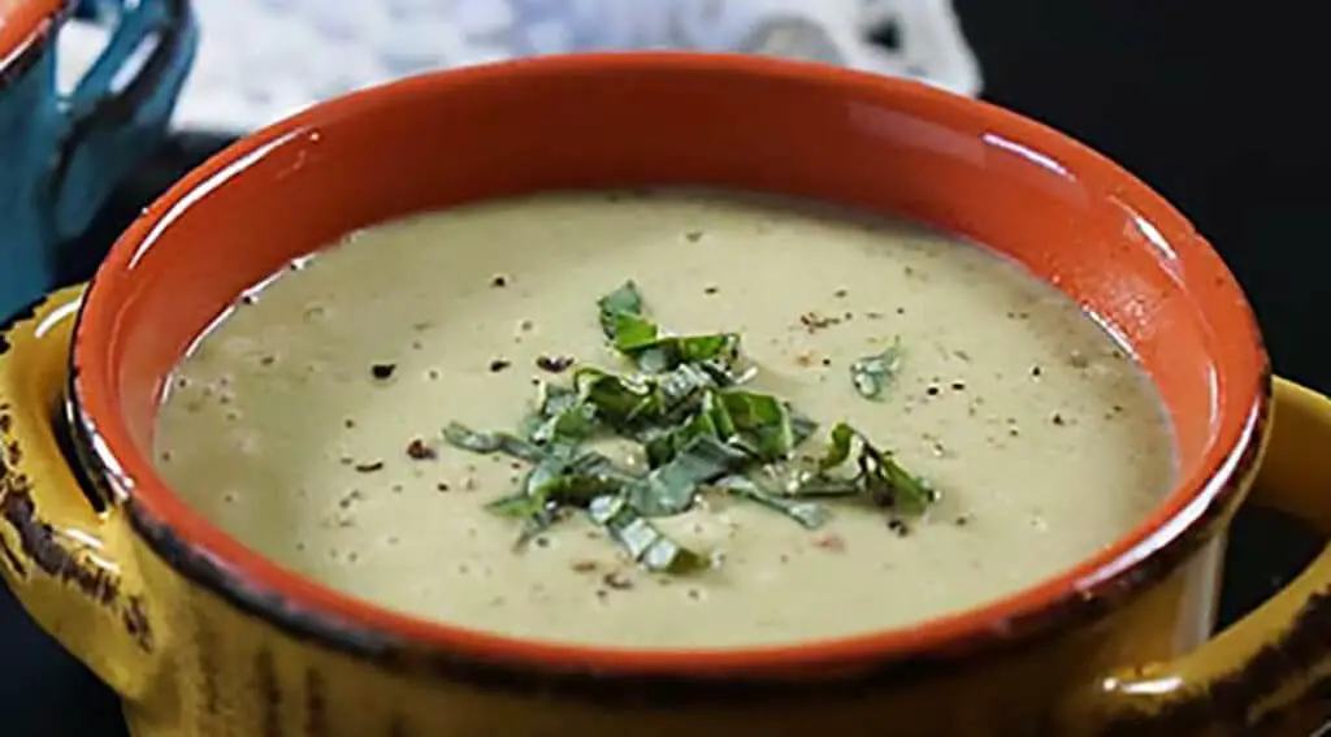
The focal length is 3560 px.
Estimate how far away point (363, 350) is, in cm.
42.3
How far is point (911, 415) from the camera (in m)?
0.409
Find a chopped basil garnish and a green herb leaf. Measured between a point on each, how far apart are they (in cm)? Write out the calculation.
Chopped basil garnish: pixel (683, 445), depth: about 39.3 cm
Green herb leaf: pixel (683, 476), depth: about 39.0 cm
Offset across the image: about 0.3 cm
Depth offset = 39.3 - 39.0 = 0.3 cm
Straight-line distance = sqrt(offset across the image^2 + depth offset^2) = sqrt(0.3^2 + 0.3^2) = 0.4 cm
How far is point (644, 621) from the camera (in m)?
0.363
